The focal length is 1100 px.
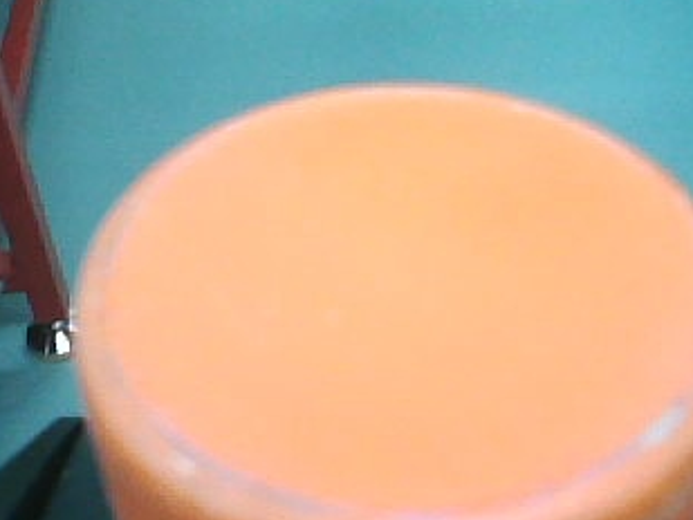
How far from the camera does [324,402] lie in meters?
0.077

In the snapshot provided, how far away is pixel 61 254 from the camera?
154.4cm

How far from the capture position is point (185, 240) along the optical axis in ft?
0.287

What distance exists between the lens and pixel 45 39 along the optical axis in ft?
6.107

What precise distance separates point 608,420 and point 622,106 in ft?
5.664

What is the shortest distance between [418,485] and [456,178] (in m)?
0.029

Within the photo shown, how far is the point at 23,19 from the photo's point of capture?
1704 millimetres

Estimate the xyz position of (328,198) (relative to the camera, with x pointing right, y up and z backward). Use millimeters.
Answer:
(-2, 5, -90)

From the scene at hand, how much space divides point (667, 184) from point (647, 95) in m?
1.735

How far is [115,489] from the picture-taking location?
82 mm

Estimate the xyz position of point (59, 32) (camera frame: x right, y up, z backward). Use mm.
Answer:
(-488, 387, -1876)

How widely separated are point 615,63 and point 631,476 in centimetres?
180.9

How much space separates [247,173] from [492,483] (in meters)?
0.035

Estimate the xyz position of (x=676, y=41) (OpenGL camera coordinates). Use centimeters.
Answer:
(55.7, 37.0, -183.6)

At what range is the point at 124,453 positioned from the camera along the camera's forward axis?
0.077 meters

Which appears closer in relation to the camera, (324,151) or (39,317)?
(324,151)

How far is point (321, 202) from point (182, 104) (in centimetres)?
169.5

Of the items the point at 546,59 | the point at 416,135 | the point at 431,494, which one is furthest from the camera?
the point at 546,59

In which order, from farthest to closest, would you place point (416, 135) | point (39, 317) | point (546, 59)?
point (546, 59) > point (39, 317) > point (416, 135)

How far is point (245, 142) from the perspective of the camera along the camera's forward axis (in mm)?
96

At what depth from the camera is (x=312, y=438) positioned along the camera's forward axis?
2.94 inches

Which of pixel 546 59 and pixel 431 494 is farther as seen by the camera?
pixel 546 59
